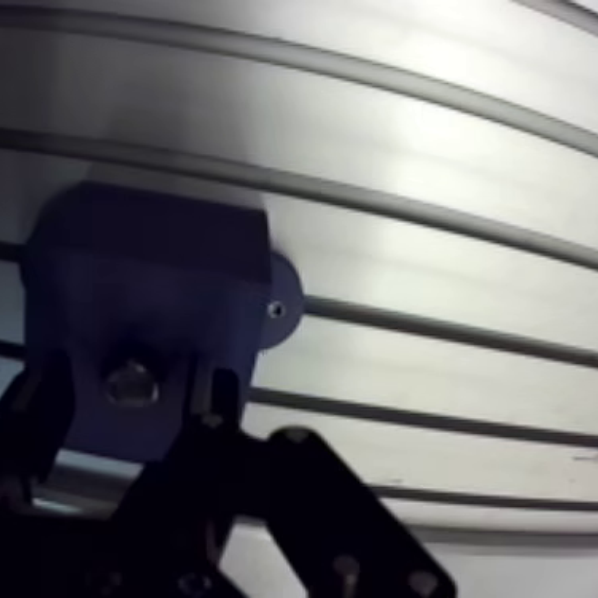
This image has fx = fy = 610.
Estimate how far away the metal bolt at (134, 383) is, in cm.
19.1
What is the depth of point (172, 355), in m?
0.184
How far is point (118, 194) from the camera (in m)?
0.224
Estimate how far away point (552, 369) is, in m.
0.273
